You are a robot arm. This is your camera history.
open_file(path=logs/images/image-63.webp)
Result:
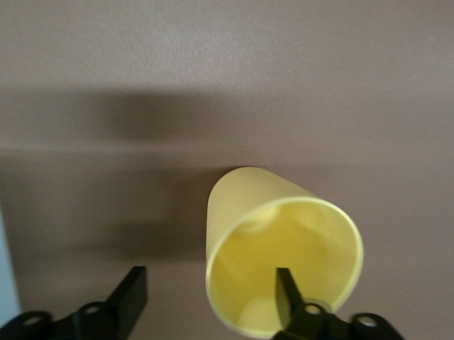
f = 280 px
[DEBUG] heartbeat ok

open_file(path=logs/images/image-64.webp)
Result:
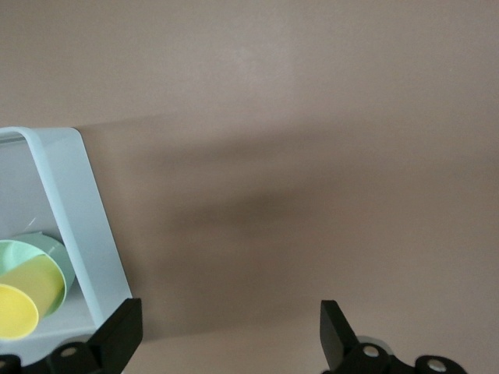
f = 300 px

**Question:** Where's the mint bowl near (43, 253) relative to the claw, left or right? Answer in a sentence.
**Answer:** The lateral correction needed for the mint bowl near (43, 253) is to the left.

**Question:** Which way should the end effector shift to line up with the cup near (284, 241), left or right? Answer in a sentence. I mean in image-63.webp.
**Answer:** To grasp the cup near (284, 241), the jaws have to slide right.

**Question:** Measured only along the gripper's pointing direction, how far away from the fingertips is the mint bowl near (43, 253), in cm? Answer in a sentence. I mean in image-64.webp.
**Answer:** The forward offset of the mint bowl near (43, 253) from the gripper's fingertips along the gripper's axis is 22.5 cm.

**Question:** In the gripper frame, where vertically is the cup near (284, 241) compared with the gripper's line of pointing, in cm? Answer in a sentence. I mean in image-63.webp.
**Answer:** The up/down offset of the cup near (284, 241) from the tool axis, in the gripper frame, is 1.3 cm up.

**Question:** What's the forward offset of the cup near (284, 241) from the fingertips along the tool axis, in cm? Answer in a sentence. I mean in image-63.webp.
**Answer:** The along-axis distance from the fingertips to the cup near (284, 241) works out to 2.6 cm.

